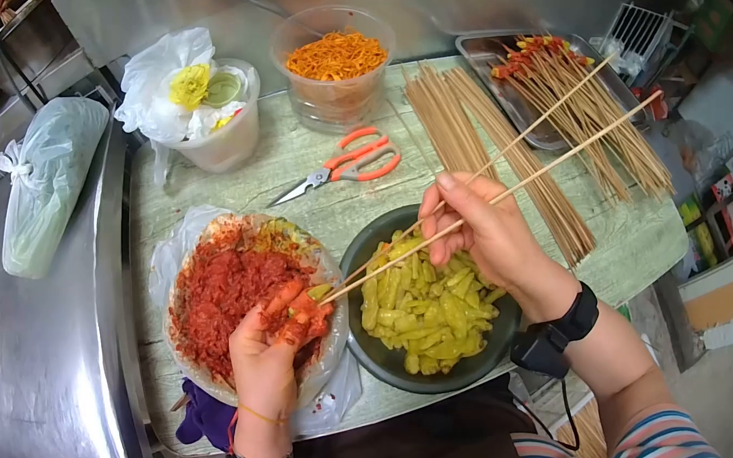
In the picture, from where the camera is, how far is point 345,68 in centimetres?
41.4

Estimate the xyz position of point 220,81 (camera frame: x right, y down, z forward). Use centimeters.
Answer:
(-22.1, -22.9, 44.8)

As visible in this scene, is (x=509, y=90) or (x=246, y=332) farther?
(x=509, y=90)

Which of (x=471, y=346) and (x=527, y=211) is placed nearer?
(x=471, y=346)

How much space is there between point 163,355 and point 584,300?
19.79 inches

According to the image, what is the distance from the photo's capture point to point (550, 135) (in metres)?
0.526

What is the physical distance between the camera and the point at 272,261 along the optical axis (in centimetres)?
38.3

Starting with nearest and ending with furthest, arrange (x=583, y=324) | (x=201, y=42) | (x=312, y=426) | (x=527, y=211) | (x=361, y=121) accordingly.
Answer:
1. (x=583, y=324)
2. (x=312, y=426)
3. (x=201, y=42)
4. (x=527, y=211)
5. (x=361, y=121)

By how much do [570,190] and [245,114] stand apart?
515 mm

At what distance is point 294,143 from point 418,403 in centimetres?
41.6

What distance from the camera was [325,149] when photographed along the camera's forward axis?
0.507m

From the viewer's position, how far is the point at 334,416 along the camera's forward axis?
330 mm

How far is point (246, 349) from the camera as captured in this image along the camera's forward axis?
0.276 metres

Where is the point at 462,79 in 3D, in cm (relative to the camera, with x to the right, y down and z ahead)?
(17.9, -27.4, 55.8)

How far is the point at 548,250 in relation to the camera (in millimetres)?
444

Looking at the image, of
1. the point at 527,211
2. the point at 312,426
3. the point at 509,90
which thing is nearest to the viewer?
the point at 312,426

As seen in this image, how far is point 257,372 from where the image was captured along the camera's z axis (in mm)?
268

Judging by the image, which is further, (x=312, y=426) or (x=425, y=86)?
(x=425, y=86)

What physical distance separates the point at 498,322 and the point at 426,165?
250 millimetres

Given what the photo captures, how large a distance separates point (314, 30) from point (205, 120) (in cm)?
24.6

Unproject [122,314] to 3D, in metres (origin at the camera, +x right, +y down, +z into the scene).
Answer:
(-0.321, 0.114, 0.349)

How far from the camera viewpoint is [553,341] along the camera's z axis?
264 mm

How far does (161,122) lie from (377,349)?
38.3 centimetres
